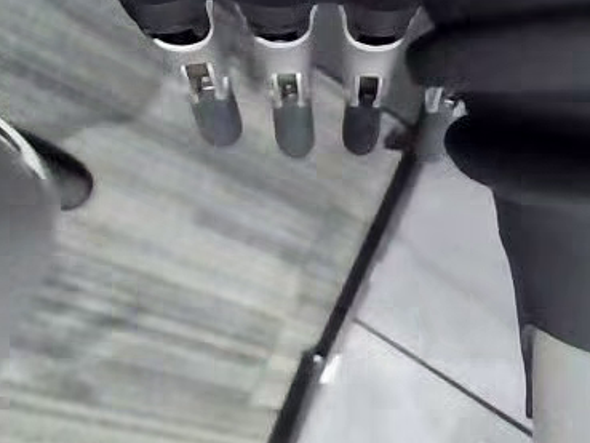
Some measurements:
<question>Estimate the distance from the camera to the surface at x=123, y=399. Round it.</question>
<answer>About 65 cm</answer>
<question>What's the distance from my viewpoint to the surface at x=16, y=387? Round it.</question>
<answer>About 60 cm</answer>
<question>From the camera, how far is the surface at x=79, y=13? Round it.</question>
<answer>About 57 cm</answer>
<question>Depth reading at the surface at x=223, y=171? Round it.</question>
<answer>About 65 cm</answer>
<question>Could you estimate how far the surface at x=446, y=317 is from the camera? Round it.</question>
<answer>About 53 cm</answer>
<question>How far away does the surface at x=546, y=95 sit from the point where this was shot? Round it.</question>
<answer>About 5 cm</answer>
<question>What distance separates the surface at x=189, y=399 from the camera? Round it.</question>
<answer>About 68 cm</answer>
